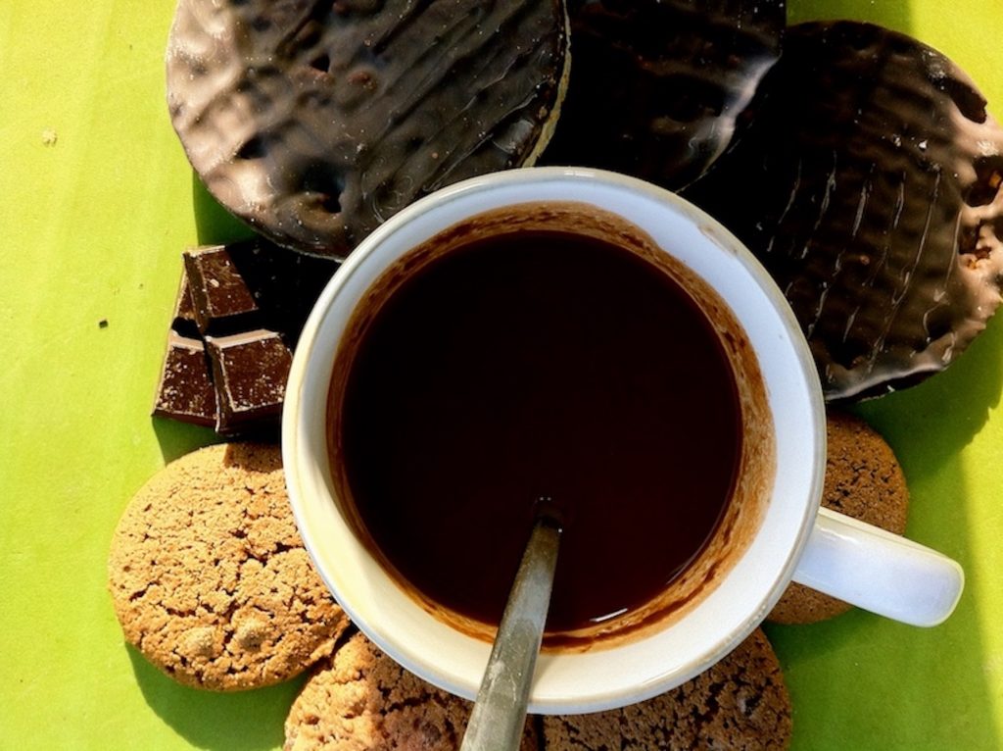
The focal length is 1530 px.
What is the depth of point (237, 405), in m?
0.30
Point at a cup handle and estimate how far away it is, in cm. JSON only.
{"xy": [880, 571], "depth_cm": 23.7}
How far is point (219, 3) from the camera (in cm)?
28.9
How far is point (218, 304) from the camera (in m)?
0.30
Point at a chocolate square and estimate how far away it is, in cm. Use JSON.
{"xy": [249, 378], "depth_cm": 30.0}
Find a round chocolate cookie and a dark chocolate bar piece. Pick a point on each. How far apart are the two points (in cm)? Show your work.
Round chocolate cookie: pixel (220, 573), depth ≈ 30.6 cm
Dark chocolate bar piece: pixel (236, 332), depth ≈ 30.5 cm
Difference across the image ≈ 4.8 cm
Depth difference = 30.6 − 30.5 = 0.1 cm
Total distance = √(difference across the image² + depth difference²) = √(4.8² + 0.1²) = 4.8 cm
